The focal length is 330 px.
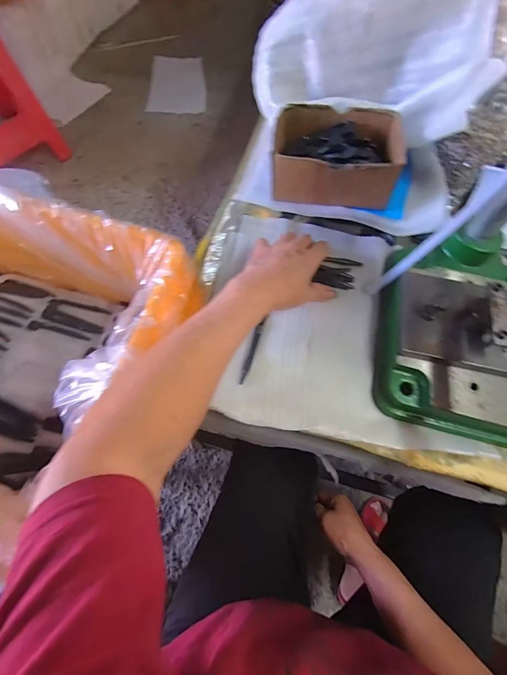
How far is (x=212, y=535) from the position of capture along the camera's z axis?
43.7 cm

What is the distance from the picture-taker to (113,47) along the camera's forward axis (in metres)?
1.405

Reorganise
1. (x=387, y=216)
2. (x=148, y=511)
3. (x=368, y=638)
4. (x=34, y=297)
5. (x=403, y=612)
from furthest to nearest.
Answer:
(x=34, y=297) → (x=387, y=216) → (x=403, y=612) → (x=368, y=638) → (x=148, y=511)

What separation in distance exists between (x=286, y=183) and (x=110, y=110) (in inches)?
46.96

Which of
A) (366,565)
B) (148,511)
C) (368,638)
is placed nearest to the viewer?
(148,511)

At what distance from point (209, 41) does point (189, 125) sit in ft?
1.790

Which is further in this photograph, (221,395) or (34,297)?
(34,297)

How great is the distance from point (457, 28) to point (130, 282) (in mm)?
492

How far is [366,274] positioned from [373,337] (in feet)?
0.283

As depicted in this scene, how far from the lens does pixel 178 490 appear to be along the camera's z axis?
79.0 centimetres

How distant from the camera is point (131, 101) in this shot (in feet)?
4.189

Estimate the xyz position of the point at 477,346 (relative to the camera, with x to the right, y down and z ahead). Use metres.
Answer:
(0.220, 0.008, 0.328)

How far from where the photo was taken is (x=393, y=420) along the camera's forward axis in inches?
13.33

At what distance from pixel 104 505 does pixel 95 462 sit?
3.3cm

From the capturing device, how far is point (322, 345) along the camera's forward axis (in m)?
0.371

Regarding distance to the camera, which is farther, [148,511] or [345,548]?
[345,548]

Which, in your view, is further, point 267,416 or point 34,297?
point 34,297

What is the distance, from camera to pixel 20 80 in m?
0.967

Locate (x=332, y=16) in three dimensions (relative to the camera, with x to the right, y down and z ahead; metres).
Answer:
(0.098, -0.399, 0.414)

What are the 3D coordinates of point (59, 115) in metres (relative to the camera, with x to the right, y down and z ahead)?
(-0.688, -0.790, 1.184)

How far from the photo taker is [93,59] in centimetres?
135.8

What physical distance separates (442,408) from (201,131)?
135.9cm

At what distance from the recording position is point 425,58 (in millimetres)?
420
